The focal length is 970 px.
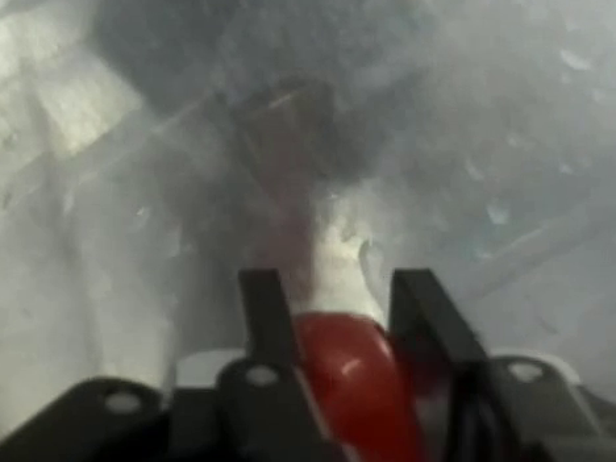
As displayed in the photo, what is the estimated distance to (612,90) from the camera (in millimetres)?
201

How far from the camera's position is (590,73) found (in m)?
0.199

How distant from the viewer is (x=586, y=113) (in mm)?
203

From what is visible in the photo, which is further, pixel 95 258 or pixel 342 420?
pixel 95 258

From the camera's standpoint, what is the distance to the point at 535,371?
13.5cm

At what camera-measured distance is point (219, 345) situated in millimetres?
220

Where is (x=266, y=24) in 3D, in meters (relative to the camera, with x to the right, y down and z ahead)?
(-0.008, -0.040, 0.186)

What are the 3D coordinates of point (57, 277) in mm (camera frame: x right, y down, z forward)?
(-55, 10, 207)

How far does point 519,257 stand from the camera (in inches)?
8.57

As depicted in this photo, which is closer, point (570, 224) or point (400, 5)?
point (400, 5)

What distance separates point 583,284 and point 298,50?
85mm

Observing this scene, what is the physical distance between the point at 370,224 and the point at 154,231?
46mm

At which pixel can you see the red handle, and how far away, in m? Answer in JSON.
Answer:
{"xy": [362, 388], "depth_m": 0.145}

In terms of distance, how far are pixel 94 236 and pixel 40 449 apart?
9.9 cm

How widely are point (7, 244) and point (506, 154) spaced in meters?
0.106

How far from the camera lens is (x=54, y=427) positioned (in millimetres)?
113

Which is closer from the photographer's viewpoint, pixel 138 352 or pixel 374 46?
pixel 374 46

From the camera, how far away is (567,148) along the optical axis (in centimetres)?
20.6
